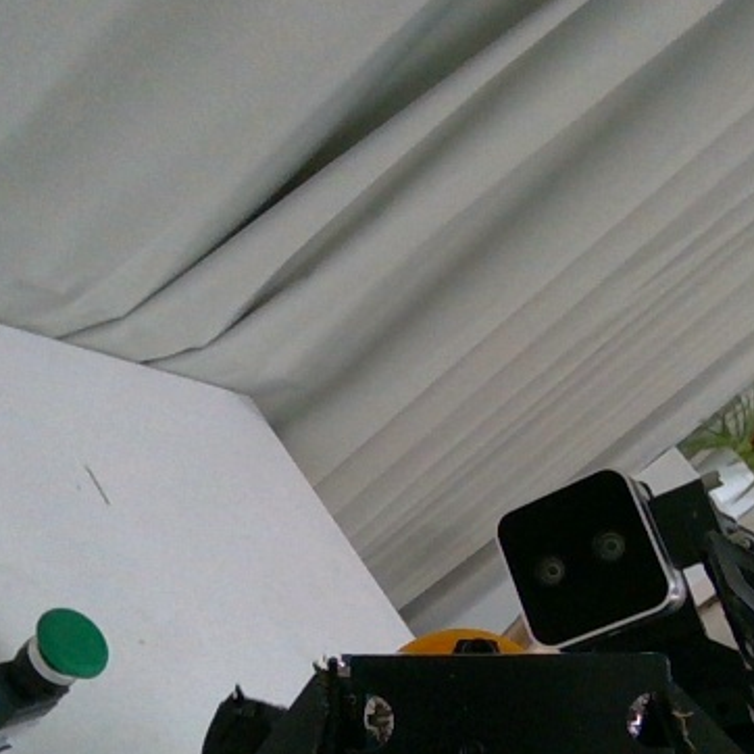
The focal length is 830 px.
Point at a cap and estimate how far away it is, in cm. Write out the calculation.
Position in the image: (71, 644)
Opposite edges: (38, 643), (105, 643)
Apparent size = 105 - 38 = 67 px
True size ≈ 3.2 cm
Distance from the camera = focal length * true size / apparent size = 830 * 3.2 / 67 = 39.6 cm
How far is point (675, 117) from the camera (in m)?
0.862
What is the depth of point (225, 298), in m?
0.755
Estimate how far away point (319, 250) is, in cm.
79.4
